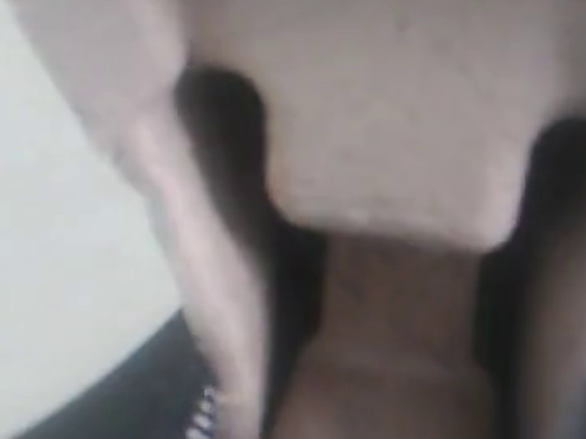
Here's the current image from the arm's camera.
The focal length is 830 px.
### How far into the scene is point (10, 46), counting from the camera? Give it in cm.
45 centimetres

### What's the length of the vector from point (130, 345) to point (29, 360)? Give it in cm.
6 centimetres

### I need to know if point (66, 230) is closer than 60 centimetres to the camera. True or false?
true

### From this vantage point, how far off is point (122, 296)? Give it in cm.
43 centimetres

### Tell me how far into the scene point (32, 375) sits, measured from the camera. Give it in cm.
45 centimetres

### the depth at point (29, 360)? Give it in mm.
448 millimetres

